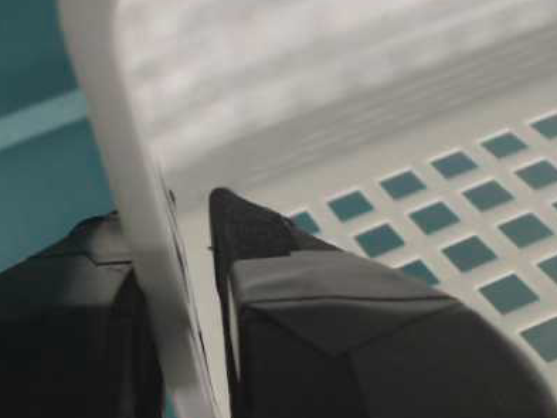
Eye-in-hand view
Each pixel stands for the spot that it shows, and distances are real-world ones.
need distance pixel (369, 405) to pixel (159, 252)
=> About 34 mm
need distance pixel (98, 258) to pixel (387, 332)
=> About 40 mm
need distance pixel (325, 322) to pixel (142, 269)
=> About 25 mm
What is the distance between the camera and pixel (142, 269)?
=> About 109 mm
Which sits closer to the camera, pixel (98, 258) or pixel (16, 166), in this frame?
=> Pixel (98, 258)
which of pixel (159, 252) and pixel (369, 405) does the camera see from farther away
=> Pixel (159, 252)
